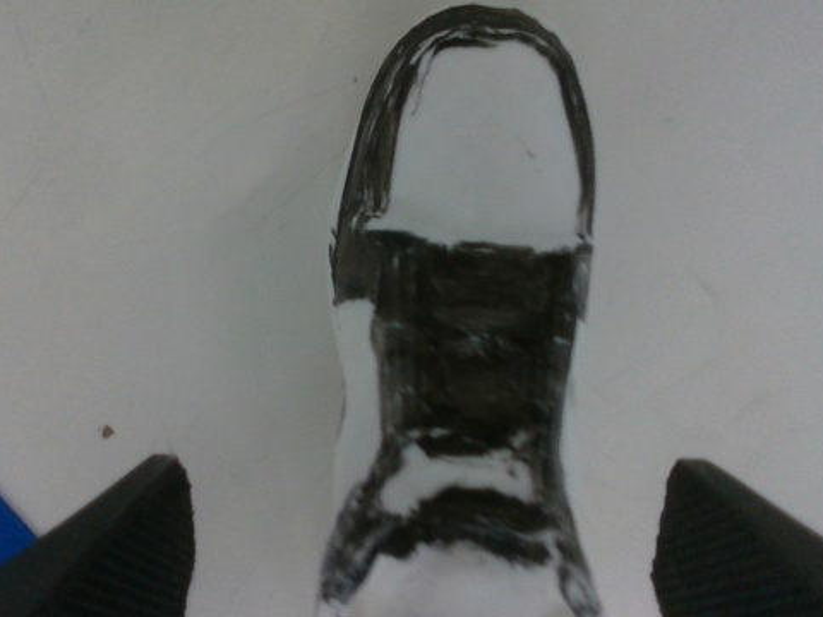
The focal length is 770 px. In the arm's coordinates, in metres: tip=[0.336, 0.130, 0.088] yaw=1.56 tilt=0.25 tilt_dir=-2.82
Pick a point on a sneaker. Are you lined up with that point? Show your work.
Sneaker: at (460, 343)
Going straight down, the gripper lands at: (429, 471)
Error right in the image ≈ 0.005 m
Error up in the image ≈ 0.021 m
Image right, in the arm's axes = (cos(yaw), sin(yaw)) = (cos(1.56), sin(1.56)) = (0.011, 1.000)
Image up, in the arm's axes = (-sin(yaw), cos(yaw)) = (-1.000, 0.011)
Move = error right · image right + error up · image up = 0.005 · (0.011, 1.000) + 0.021 · (-1.000, 0.011) = (-0.021, 0.005) m
New position = tip + move = (0.336, 0.130) + (-0.021, 0.005) = (0.315, 0.135) m
Distance to move = √((-0.021)² + 0.005²) = 0.022 m
Lined up (within 0.02 m)? 0.022 ≥ 0.02, so no
